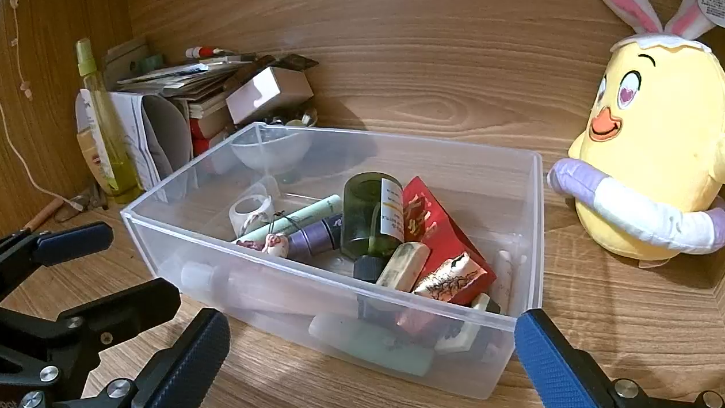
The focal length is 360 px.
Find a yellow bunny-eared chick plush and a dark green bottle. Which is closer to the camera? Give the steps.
Yellow bunny-eared chick plush: pixel (646, 170), depth ≈ 17.3 cm
Dark green bottle: pixel (374, 229), depth ≈ 21.4 cm
Comparison: 17.3 < 21.4
Closer to the camera: yellow bunny-eared chick plush
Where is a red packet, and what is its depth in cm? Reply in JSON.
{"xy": [457, 274], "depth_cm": 17.6}
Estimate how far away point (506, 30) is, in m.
0.29
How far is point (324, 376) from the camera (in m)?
0.19
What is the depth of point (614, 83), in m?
0.20
